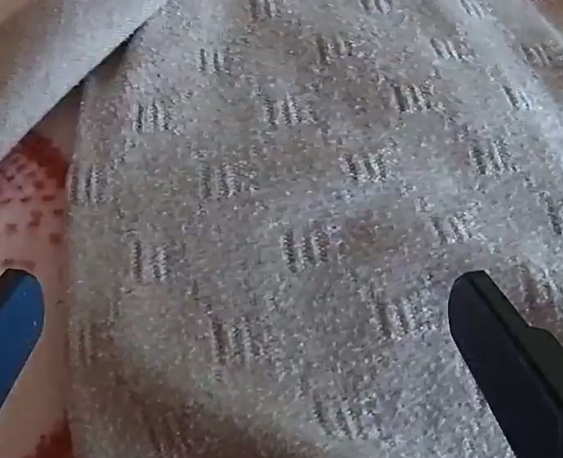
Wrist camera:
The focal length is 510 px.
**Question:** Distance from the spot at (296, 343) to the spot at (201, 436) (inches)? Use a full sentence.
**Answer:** The Euclidean distance from the spot at (201, 436) to the spot at (296, 343) measures 1.8 inches.

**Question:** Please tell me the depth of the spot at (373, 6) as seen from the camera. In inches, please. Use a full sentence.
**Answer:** Relative to the camera, the spot at (373, 6) sits at a depth of 10.5 inches.

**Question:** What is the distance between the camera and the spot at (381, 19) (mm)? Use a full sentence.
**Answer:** The spot at (381, 19) is at a depth of 262 millimetres.

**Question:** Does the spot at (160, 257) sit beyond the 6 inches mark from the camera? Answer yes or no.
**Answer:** yes

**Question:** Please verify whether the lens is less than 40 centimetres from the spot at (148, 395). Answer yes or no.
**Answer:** yes

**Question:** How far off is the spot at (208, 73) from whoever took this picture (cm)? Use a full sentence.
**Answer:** The distance from the camera to the spot at (208, 73) is 24.2 centimetres.

